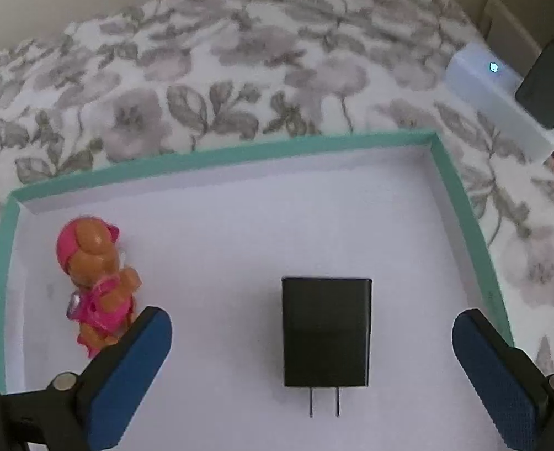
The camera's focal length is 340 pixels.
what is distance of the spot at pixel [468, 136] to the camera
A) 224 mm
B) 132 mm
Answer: A
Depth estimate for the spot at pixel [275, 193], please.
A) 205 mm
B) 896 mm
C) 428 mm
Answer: A
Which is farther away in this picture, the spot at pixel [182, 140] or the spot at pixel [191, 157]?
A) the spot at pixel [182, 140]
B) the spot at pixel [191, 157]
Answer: A
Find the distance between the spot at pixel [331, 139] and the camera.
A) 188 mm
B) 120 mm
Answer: A
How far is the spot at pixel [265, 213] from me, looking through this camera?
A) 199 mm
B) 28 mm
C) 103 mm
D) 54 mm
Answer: A
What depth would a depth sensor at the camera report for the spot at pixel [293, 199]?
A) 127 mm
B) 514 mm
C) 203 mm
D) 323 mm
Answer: C
